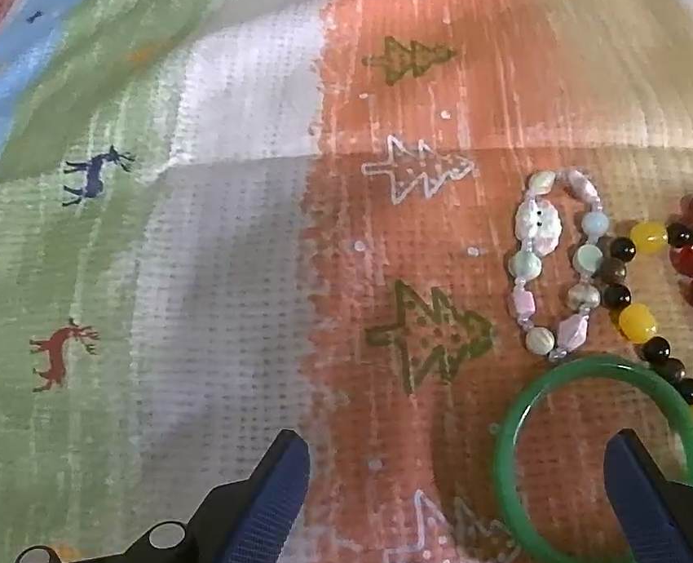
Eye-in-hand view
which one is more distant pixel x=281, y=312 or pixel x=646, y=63 Pixel x=646, y=63
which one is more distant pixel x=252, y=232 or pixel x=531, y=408 Pixel x=252, y=232
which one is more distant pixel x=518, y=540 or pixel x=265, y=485 Pixel x=518, y=540
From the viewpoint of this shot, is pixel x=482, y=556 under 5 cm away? No
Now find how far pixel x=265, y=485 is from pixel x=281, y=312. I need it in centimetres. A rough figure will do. 8 cm
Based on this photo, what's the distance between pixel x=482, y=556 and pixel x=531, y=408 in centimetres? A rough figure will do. 5 cm
